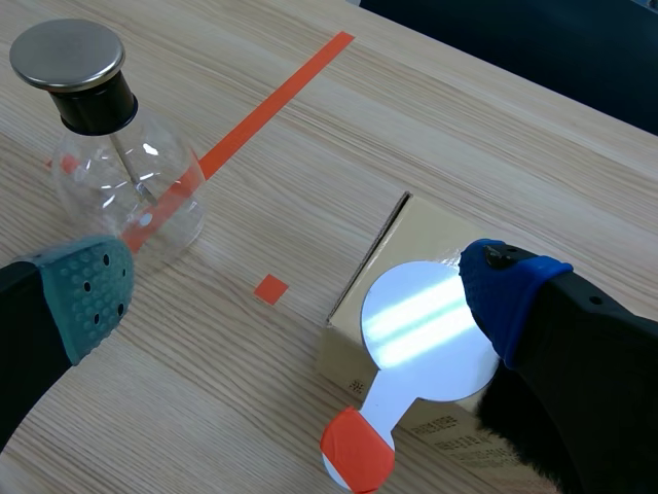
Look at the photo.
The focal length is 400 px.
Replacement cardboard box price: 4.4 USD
**What's the camera depth reading for the white disc paddle @ <422, 329>? Round it.**
roughly 19 centimetres

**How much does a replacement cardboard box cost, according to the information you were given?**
A replacement cardboard box costs 4.4 USD.

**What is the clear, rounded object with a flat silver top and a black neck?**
A transparent bottle or dispenser

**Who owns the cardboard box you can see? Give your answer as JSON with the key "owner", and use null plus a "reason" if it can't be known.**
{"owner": null, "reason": "The photo doesn't show who owns the box."}

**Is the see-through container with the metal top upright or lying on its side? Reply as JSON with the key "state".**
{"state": "upright"}

**How long would a straight line from the white disc paddle @ <422, 329> to point <124, 121> be? Round it.**
roughly 19 centimetres

**What's the spatial distance between point <323, 340> and point <552, 183>? Round it.**
roughly 30 centimetres

**Please compute the straight-line distance between point <440, 81> and point <291, 177>. Round it.**
roughly 22 centimetres

